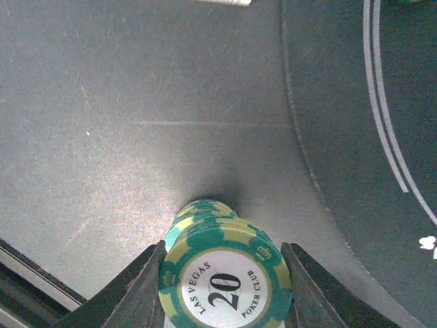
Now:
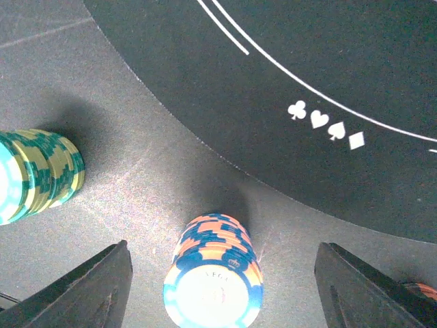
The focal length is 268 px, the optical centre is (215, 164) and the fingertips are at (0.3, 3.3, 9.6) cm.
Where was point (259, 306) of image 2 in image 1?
out of view
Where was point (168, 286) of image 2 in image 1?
out of view
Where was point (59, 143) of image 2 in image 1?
[217, 207]
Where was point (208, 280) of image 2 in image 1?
out of view
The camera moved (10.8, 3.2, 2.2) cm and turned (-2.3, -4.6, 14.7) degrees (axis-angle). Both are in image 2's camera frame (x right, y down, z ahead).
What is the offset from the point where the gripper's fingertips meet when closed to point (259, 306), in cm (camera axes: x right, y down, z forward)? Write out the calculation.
In image 1: out of view, so can't triangulate
Depth by eye ≈ 10.7 cm
Right of the camera = (x - centre x) * depth / focal length = (259 - 215) * 10.7 / 268 = 1.8 cm
Down from the camera = (y - centre y) * depth / focal length = (306 - 164) * 10.7 / 268 = 5.7 cm
From the fingertips = (right, down, depth) - fingertips = (1.8, 5.7, 10.7) - (0.3, 3.3, 9.6) = (1.5, 2.4, 1.1) cm
Between the fingers? no
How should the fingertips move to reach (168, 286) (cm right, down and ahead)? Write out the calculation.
In image 1: out of view, so can't triangulate
Depth by eye ≈ 10.6 cm
Right of the camera = (x - centre x) * depth / focal length = (168 - 215) * 10.6 / 268 = -1.9 cm
Down from the camera = (y - centre y) * depth / focal length = (286 - 164) * 10.6 / 268 = 4.8 cm
From the fingertips = (right, down, depth) - fingertips = (-1.9, 4.8, 10.6) - (0.3, 3.3, 9.6) = (-2.2, 1.5, 1.0) cm
Between the fingers? maybe
